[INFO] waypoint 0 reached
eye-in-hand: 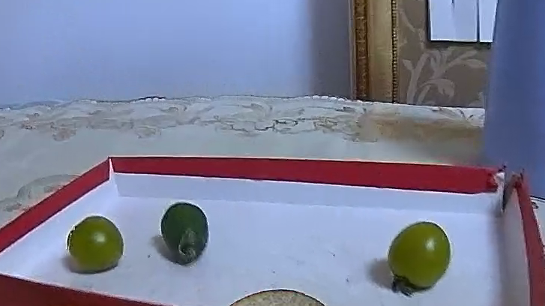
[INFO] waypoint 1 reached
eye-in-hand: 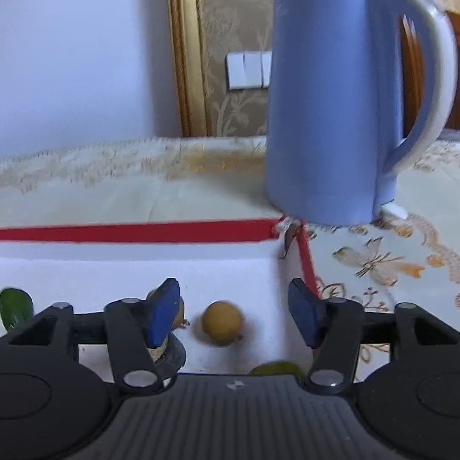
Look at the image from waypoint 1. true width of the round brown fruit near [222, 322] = 3 cm
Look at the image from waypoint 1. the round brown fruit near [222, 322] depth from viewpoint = 18 cm
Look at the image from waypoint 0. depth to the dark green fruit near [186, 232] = 34 cm
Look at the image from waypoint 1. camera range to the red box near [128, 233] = 25 cm
